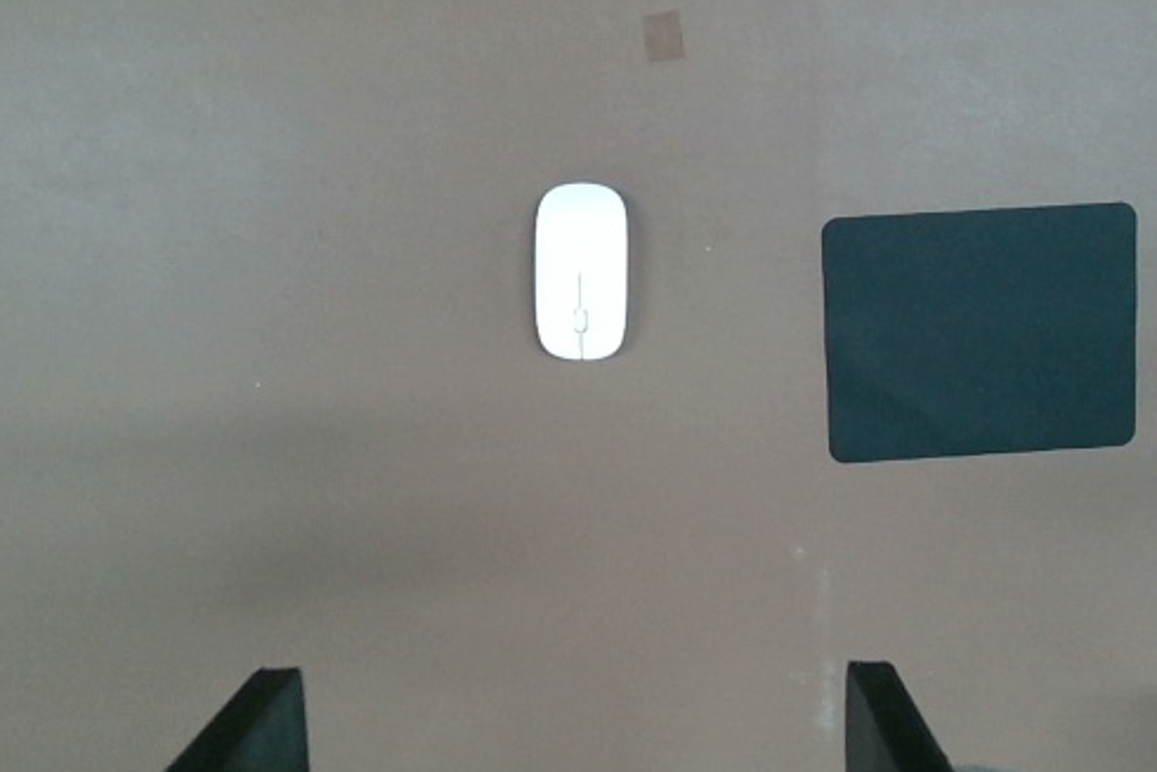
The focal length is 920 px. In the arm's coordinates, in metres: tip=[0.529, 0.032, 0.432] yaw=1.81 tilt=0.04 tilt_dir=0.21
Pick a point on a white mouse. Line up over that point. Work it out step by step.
White mouse: at (579, 218)
Going straight down, the gripper lands at: (623, 346)
Gap right in the image: about -0.026 m
Gap up in the image: about 0.084 m
Image right, in the arm's axes = (cos(yaw), sin(yaw)) = (cos(1.81), sin(1.81)) = (-0.237, 0.972)
Image up, in the arm's axes = (-sin(yaw), cos(yaw)) = (-0.972, -0.237)
Move = gap right * image right + gap up * image up = -0.026 * (-0.237, 0.972) + 0.084 * (-0.972, -0.237) = (-0.075, -0.045) m
New position = tip + move = (0.529, 0.032) + (-0.075, -0.045) = (0.454, -0.013) m
Length of the move = sqrt((-0.075)^2 + (-0.045)^2) = 0.087 m
Lined up to begin with (within 0.02 m)? 0.087 >= 0.02, so no
